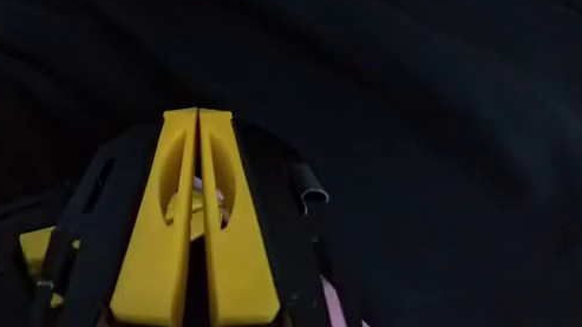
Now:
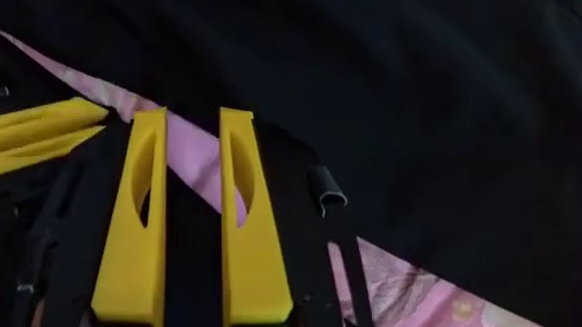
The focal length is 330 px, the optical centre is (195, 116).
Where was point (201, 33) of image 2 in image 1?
[312, 130]
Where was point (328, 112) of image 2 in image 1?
[458, 242]
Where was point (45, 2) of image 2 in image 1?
[106, 63]
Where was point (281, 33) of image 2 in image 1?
[416, 140]
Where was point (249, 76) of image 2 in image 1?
[371, 192]
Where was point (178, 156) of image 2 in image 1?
hidden
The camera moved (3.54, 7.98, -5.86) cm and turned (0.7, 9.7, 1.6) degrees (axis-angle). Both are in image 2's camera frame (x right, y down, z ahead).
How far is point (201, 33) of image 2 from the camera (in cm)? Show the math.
In image 1: (312, 130)
Lens distortion: small
With the camera's turn undone = (312, 130) rotated by (-0.7, -9.7, -1.6) degrees = (253, 131)
Disparity in y = 131 - 33 = 98 px
Pixels from centre = 131 - 116 = 15 px
Depth = (focal length · move down - pixels from centre · move ahead) / disparity = (330 · 7.98 - 15 · (-5.86)) / 98 = (2633.4 - (-87.9)) / 98 = 2721.3 / 98 = 27.8 cm
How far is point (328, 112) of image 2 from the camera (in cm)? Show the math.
In image 1: (458, 242)
Lens distortion: too large to triangulate
Estimated depth ≈ 24.4 cm
